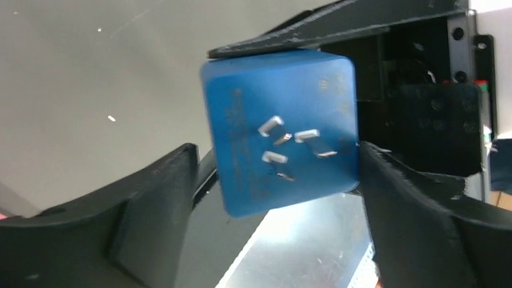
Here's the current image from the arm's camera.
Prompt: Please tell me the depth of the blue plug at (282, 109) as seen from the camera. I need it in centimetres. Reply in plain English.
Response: In camera coordinates, the blue plug at (282, 109) has a depth of 12.8 centimeters.

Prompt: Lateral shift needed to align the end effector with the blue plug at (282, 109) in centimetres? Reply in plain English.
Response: Taken left-right from the claw, the blue plug at (282, 109) is located 0.2 centimeters right.

